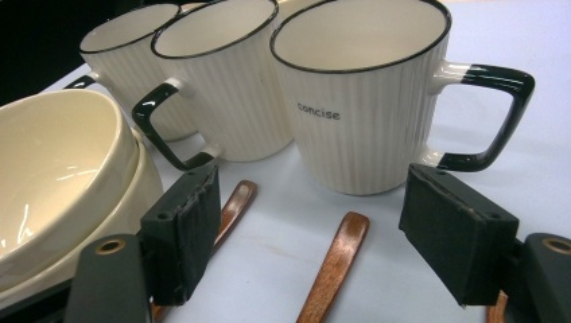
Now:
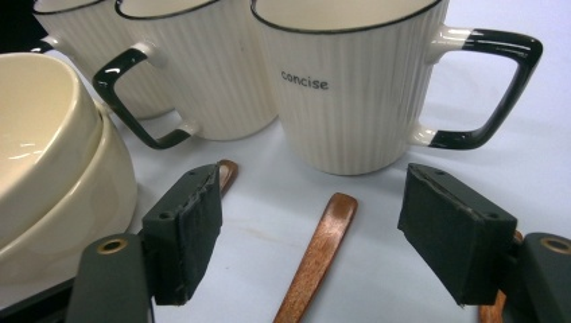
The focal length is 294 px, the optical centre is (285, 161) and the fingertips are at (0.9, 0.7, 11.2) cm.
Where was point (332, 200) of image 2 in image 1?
[345, 219]
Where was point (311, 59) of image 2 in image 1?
[324, 94]
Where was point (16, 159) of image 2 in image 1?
[62, 180]
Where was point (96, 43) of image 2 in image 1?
[132, 77]
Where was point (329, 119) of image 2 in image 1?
[341, 145]
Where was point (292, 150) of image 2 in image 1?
[308, 171]
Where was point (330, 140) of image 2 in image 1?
[343, 164]
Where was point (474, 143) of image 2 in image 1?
[479, 165]
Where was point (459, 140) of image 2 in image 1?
[465, 163]
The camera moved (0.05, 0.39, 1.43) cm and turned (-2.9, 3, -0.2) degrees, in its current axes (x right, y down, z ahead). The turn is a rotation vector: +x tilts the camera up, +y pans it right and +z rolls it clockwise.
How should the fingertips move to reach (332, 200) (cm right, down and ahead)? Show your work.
Same point in image 1: (345, 219)
Lens distortion: small
Without the rotation = (345, 219) rotated by (2.9, -3, 0.2) degrees = (329, 203)
Disparity in x = 329 - 332 = -3 px, too small to triangulate
Estimated depth: about 16.5 cm
Right of the camera = (x - centre x) * depth / focal length = (332 - 285) * 16.5 / 294 = 2.6 cm
Down from the camera = (y - centre y) * depth / focal length = (200 - 161) * 16.5 / 294 = 2.2 cm
From the fingertips = (right, down, depth) - fingertips = (2.6, 2.2, 16.5) - (0.9, 0.7, 11.2) = (1.7, 1.5, 5.3) cm
If I closed now, would that point be between the fingertips? no
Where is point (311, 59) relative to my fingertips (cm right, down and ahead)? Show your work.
Same point in image 1: (324, 94)
Lens distortion: small
Without the rotation = (324, 94) rotated by (2.9, -3, 0.2) degrees = (309, 79)
Disparity in y = 79 - 59 = 20 px
Pixels from centre = 79 - 161 = -82 px
Depth = (focal length * move down - pixels from centre * move ahead) / disparity = (294 * 0.39 - (-82) * 1.43) / 20 = (114.66 - (-117.26)) / 20 = 231.92 / 20 = 11.6 cm
Right of the camera = (x - centre x) * depth / focal length = (311 - 285) * 11.6 / 294 = 1.0 cm
Down from the camera = (y - centre y) * depth / focal length = (59 - 161) * 11.6 / 294 = -4.0 cm
From the fingertips = (right, down, depth) - fingertips = (1.0, -4.0, 11.6) - (0.9, 0.7, 11.2) = (0.1, -4.7, 0.4) cm
If I closed now, would that point be between the fingertips? no
